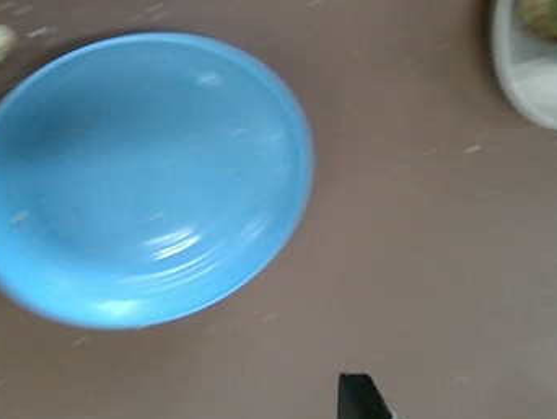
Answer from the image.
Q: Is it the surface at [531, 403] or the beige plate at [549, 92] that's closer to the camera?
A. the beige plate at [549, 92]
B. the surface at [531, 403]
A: A
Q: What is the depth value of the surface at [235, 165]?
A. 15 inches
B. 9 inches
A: A
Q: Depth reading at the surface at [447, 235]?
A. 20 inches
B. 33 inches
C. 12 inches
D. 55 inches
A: A
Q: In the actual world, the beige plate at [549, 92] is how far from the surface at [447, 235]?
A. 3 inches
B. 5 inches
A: B
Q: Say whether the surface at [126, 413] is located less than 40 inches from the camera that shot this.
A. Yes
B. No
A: A
